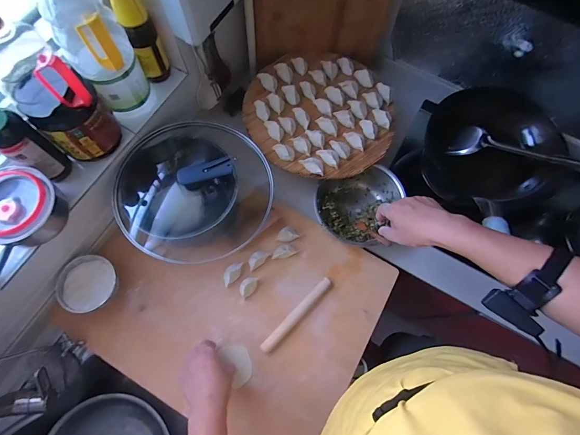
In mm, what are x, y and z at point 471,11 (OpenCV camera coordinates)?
(441, -500, 771)

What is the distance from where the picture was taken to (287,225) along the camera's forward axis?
779 millimetres

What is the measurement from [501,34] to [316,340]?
0.86 metres

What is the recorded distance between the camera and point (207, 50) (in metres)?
0.75

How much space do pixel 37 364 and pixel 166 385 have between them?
0.25m

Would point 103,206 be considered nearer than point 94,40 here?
No

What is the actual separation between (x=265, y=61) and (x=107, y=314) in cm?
74.7

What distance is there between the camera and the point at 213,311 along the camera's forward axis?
713 millimetres

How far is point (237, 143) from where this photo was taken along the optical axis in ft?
2.78

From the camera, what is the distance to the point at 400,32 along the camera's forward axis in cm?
89.4

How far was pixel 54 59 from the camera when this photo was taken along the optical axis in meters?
0.47

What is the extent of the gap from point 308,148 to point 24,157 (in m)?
0.55

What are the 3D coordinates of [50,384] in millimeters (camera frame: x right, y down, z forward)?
(-463, 324, 619)

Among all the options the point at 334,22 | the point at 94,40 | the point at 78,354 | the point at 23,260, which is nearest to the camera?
the point at 94,40

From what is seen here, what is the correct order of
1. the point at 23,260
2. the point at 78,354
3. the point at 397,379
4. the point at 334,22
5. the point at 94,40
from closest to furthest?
1. the point at 397,379
2. the point at 94,40
3. the point at 23,260
4. the point at 78,354
5. the point at 334,22

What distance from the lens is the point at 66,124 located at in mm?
548

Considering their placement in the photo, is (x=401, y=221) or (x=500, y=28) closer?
(x=401, y=221)

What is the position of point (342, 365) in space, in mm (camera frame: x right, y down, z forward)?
(113, 318, 685)

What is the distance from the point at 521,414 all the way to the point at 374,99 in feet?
2.30

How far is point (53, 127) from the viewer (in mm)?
544

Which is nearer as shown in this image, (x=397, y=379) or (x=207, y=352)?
(x=397, y=379)

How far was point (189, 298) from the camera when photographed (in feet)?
2.36

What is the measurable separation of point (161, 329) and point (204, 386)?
0.682ft
